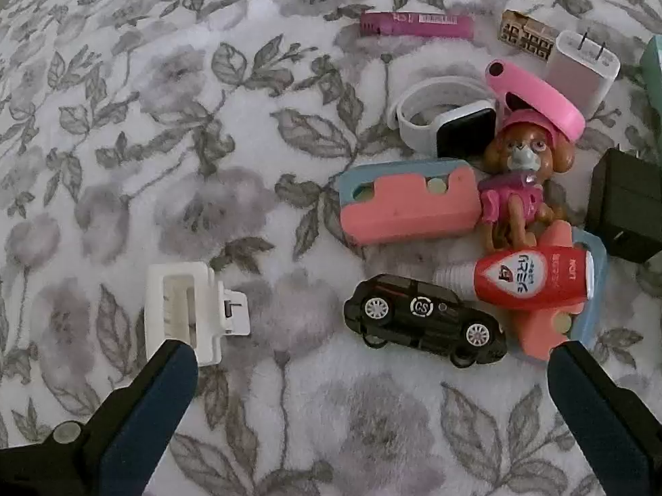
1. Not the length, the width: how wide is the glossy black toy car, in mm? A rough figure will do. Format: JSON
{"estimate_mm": 29}
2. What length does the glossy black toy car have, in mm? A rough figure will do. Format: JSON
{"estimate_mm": 71}
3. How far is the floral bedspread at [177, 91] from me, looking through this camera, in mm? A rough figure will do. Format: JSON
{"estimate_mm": 269}
